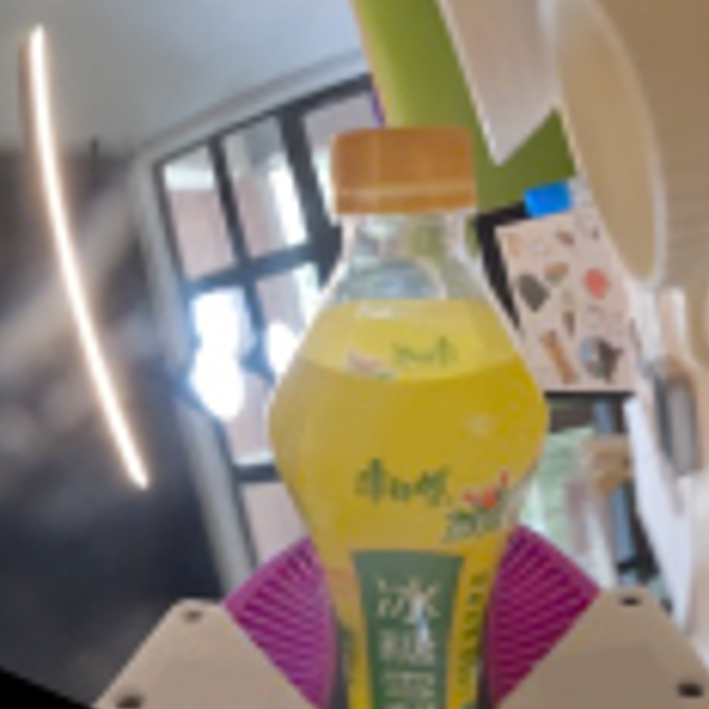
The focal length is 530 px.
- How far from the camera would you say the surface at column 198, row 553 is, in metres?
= 3.240
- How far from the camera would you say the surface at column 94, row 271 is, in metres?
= 2.873
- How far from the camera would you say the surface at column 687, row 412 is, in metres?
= 0.347
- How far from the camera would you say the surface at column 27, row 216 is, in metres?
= 2.335
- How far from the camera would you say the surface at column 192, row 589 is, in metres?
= 3.125
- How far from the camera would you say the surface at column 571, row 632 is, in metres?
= 0.087
